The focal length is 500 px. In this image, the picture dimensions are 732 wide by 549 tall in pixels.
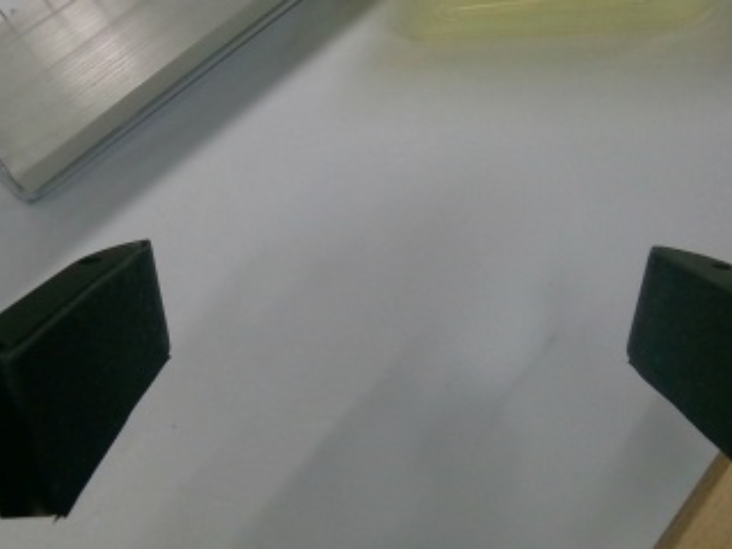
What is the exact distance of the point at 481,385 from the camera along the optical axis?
0.137 metres

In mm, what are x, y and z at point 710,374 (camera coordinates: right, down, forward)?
(54, 16, 78)

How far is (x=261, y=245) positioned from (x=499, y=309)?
86mm

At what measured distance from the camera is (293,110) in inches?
8.43

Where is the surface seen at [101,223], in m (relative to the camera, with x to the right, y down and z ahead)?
(-0.109, -0.021, 0.204)

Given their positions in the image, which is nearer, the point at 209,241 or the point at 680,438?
the point at 680,438

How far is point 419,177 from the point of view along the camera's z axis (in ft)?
0.591

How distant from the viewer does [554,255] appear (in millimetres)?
152

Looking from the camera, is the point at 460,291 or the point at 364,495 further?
the point at 460,291

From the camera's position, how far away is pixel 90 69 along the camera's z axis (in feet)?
0.791

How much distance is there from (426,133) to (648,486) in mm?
135

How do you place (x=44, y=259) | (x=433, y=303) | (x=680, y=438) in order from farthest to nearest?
(x=44, y=259)
(x=433, y=303)
(x=680, y=438)

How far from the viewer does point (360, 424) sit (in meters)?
0.138

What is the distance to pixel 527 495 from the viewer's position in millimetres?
120

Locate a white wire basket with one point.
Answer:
(40, 104)

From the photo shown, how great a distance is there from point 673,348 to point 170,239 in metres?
0.169

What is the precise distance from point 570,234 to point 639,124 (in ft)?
0.170

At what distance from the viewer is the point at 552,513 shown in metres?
0.117
